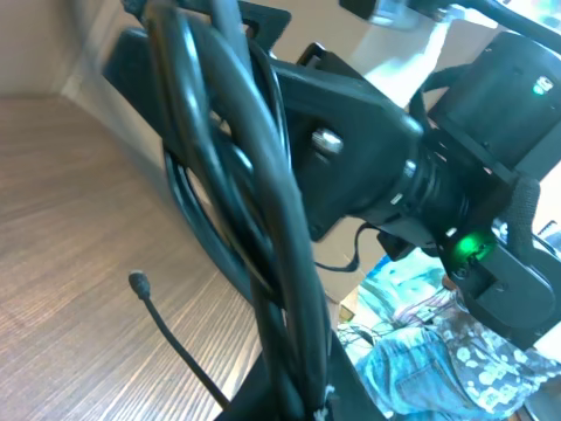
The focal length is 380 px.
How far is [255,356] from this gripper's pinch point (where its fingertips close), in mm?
552

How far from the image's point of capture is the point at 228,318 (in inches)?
25.21

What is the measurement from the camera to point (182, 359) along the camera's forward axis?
1.721 feet

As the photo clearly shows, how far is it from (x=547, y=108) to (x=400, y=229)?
0.10m

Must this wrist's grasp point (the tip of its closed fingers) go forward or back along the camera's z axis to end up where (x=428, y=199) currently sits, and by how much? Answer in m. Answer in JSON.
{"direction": "forward", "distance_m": 0.110}

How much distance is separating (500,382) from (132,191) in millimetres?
994

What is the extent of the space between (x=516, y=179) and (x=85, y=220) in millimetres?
608

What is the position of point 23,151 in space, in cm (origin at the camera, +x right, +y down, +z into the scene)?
(-42.6, -9.8, 65.7)

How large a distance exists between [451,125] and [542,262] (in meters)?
0.10

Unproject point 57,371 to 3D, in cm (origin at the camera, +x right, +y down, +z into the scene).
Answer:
(-24.0, 17.4, 42.3)

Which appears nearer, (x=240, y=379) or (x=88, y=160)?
(x=240, y=379)

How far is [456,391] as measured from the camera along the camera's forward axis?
96.2 cm

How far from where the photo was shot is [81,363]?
0.44m

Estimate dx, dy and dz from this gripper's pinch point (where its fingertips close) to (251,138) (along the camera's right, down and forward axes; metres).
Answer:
(-0.010, -0.045, -0.037)

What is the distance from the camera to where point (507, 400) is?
94.3 cm

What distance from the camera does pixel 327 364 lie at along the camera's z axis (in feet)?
0.23

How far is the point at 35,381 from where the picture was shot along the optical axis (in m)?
0.40

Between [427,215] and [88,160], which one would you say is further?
[88,160]

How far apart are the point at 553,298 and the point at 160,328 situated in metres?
0.46

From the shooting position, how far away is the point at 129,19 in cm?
80.5

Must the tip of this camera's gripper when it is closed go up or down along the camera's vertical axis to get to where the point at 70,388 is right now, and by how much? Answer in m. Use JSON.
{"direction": "down", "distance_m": 0.157}

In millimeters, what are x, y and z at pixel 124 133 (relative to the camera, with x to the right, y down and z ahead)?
(-354, -175, 888)

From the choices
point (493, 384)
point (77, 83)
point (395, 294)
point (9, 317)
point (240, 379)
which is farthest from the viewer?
point (395, 294)

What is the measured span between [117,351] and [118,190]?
34.4 cm

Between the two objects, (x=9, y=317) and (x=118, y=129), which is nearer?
(x=9, y=317)

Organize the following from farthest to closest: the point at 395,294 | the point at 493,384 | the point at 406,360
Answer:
the point at 395,294 → the point at 406,360 → the point at 493,384

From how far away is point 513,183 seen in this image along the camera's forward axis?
201mm
